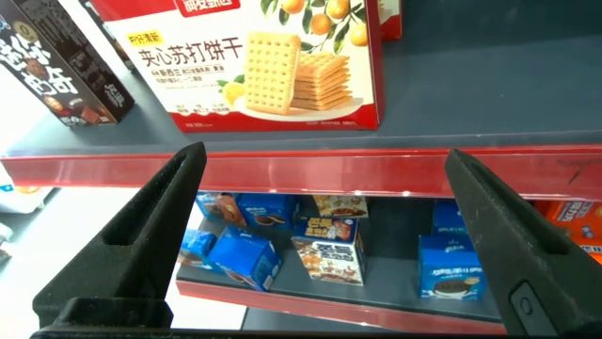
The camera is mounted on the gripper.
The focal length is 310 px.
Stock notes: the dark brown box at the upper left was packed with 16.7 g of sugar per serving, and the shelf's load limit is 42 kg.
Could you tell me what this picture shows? A black two-fingered gripper is in front of grey store-style shelves with red edges, which hold boxes of packaged snacks.
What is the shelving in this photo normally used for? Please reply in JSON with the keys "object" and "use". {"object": "shelving", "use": "holding and displaying goods"}
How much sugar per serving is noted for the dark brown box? The notes give 16.7 g of sugar per serving.
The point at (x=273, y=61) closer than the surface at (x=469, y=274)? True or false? True
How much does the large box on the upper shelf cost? I can't tell its price from the photo.
